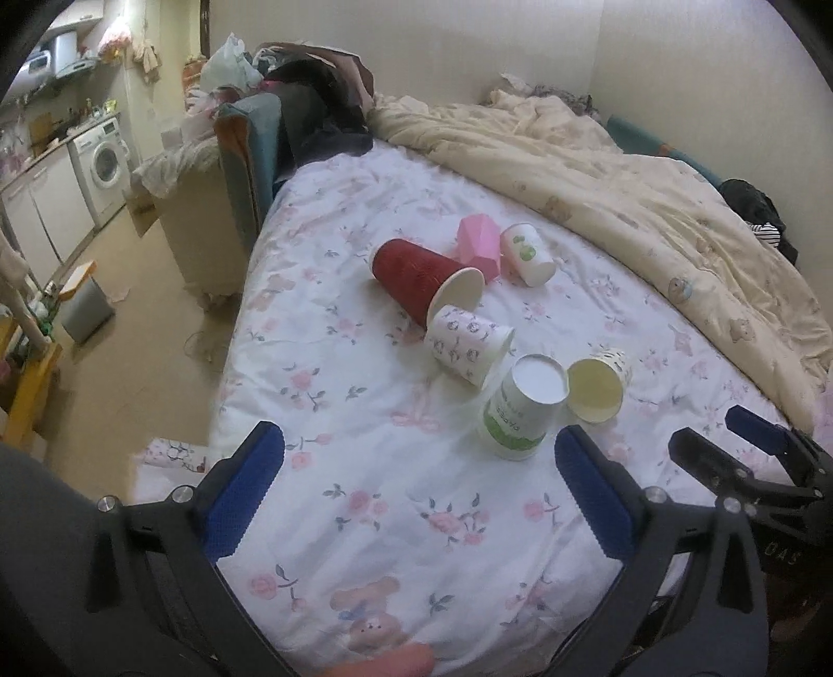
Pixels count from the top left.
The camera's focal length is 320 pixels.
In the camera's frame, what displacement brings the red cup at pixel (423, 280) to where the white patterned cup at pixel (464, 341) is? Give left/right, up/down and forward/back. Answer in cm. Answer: right: 4 centimeters, then down: 6 centimeters, then back: 4 centimeters
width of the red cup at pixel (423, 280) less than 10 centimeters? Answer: yes
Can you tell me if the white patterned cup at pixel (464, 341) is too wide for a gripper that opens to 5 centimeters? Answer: yes
